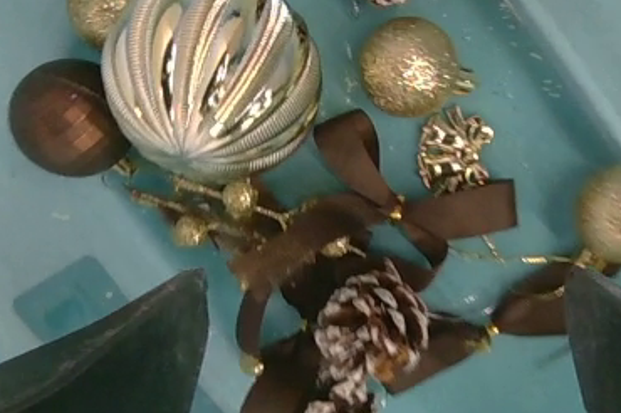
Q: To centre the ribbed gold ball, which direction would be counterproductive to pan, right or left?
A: Right
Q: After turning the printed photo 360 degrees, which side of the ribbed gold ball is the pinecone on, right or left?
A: Right
